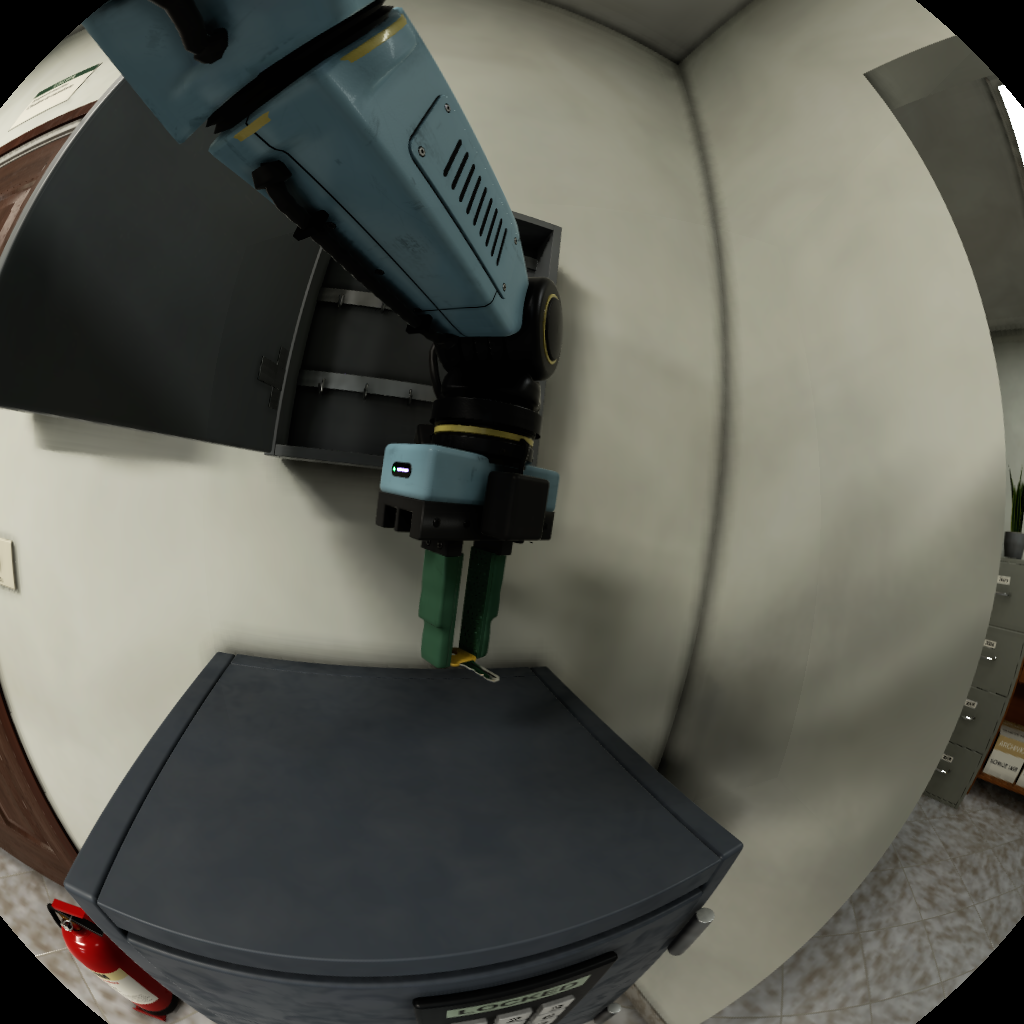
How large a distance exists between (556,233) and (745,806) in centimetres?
93.4

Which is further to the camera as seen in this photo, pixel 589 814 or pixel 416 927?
pixel 589 814

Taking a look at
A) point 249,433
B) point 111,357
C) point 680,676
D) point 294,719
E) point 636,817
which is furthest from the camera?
point 680,676

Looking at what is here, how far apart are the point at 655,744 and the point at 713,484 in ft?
1.710

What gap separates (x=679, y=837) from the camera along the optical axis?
204mm

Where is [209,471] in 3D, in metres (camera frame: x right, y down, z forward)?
(-0.370, -0.050, 0.380)

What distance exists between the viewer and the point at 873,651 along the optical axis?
334mm

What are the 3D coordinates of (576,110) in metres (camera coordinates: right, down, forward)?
(0.133, -0.825, 0.497)

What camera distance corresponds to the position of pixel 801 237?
43.2 centimetres

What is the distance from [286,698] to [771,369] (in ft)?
2.731

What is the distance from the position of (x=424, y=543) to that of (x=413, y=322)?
12.6cm

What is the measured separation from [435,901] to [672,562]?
23.09 inches

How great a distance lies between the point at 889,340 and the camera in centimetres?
32.3

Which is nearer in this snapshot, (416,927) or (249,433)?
(416,927)

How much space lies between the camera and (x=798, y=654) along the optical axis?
449 mm

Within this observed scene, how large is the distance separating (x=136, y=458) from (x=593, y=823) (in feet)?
2.079

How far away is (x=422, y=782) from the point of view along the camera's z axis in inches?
10.21

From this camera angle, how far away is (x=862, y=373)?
1.227 ft

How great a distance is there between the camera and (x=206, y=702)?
276mm

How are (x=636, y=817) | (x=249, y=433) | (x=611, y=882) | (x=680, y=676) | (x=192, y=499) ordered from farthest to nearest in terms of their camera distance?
(x=680, y=676), (x=192, y=499), (x=249, y=433), (x=636, y=817), (x=611, y=882)

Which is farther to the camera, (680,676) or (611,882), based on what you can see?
(680,676)

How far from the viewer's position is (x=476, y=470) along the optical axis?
20.9 cm

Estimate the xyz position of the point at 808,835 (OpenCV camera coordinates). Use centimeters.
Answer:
(44.4, 48.4, 32.1)
